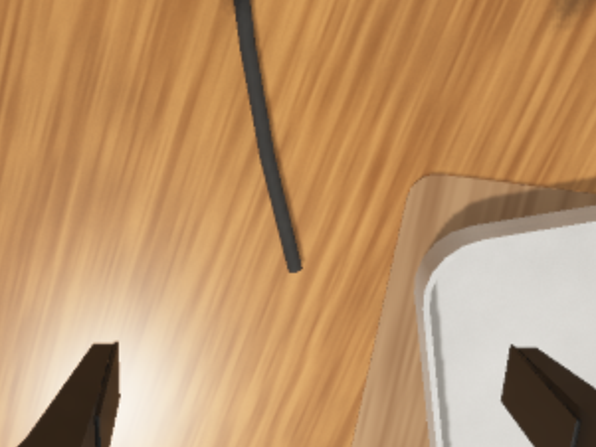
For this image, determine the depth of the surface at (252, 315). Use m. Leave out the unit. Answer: 0.277
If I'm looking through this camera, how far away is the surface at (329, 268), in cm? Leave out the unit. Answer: 27.3
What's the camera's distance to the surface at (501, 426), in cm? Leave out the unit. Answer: 29.4
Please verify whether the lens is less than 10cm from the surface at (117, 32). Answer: No.
